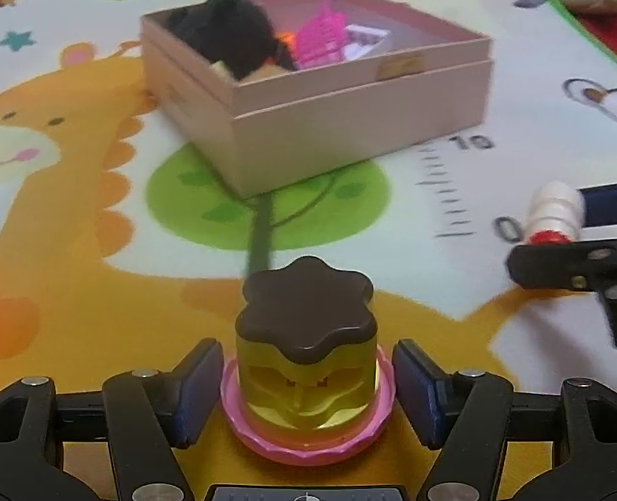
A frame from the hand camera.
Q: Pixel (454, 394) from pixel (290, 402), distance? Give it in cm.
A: 4.3
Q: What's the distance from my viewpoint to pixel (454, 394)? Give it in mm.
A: 103
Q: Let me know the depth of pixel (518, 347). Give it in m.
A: 0.187
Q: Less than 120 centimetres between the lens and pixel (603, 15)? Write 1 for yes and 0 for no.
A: 1
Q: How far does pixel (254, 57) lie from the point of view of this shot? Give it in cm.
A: 35.4
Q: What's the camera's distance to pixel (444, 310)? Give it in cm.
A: 20.5
